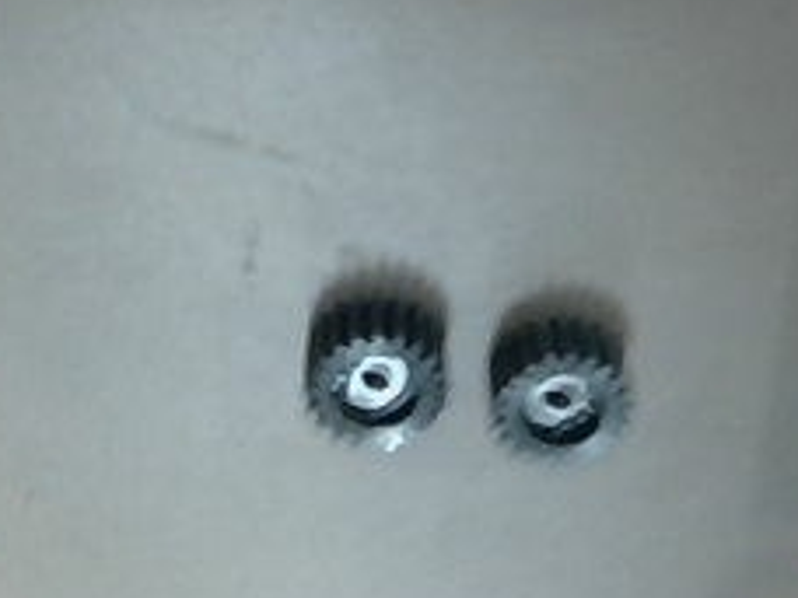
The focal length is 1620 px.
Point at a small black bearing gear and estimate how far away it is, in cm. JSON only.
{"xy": [372, 351], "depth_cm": 24.0}
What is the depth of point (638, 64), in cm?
22.6
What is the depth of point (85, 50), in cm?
22.2
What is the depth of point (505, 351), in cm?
24.7
